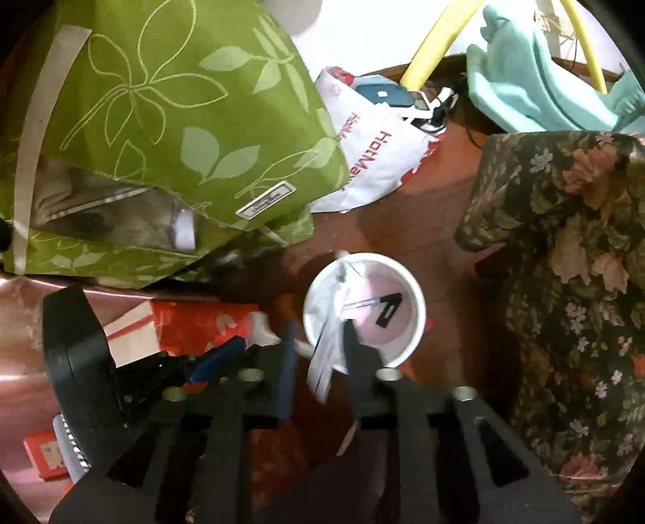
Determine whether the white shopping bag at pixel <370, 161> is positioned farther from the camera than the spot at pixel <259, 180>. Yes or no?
Yes
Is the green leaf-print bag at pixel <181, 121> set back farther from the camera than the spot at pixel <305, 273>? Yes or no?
No
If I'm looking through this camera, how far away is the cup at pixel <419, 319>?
About 32.8 cm
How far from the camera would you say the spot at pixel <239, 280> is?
About 68.9 cm
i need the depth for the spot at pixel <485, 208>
About 21.5 cm
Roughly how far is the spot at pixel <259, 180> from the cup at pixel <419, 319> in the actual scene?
About 27.8 cm
